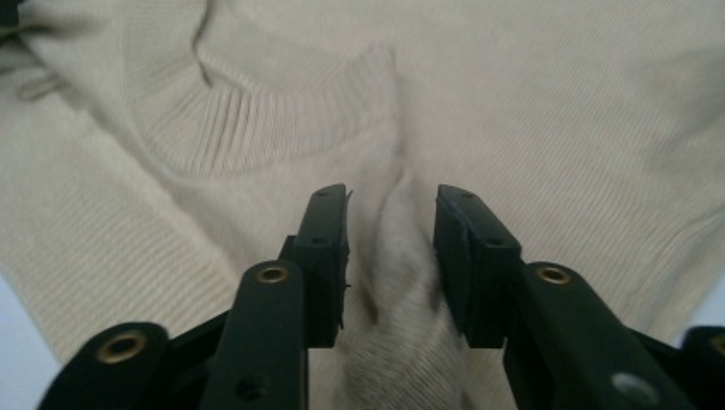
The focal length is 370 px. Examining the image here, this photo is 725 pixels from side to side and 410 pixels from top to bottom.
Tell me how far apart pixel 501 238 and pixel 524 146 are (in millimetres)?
107

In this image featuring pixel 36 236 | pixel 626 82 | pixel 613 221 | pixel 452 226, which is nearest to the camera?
pixel 452 226

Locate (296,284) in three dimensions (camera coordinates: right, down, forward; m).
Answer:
(-0.012, 0.014, 0.067)

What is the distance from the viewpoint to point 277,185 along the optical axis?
15.0 centimetres

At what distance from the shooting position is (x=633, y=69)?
18.3cm

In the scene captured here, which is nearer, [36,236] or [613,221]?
[613,221]

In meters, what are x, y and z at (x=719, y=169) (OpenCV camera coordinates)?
(0.138, -0.013, 0.143)

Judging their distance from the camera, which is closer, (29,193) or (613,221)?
(613,221)

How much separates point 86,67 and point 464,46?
0.681ft

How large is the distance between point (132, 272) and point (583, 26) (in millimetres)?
248

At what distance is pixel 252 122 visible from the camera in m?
0.17

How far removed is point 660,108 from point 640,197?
0.205 ft

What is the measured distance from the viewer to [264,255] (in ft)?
0.42

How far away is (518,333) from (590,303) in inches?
0.52

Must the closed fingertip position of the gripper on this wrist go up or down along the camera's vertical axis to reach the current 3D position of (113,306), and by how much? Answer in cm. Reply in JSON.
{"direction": "down", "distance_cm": 2.8}

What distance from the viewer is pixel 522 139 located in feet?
0.56

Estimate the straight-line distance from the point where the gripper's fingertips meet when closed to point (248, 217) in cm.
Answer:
5.8

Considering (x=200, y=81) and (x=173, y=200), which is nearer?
(x=173, y=200)

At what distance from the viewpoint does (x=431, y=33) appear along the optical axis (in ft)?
0.69

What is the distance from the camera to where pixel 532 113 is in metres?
0.18

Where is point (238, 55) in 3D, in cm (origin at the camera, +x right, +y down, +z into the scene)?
(-6.7, -8.1, 20.0)

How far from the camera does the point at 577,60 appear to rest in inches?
7.60

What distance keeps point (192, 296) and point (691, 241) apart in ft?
0.53

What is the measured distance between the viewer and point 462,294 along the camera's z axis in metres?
0.08

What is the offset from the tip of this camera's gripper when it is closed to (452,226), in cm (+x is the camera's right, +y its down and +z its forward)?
(1.3, -0.1, -2.4)

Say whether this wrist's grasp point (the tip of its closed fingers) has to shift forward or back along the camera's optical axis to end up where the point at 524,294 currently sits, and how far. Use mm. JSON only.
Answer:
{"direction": "back", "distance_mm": 46}

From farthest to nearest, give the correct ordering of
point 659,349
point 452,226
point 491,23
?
point 491,23, point 452,226, point 659,349
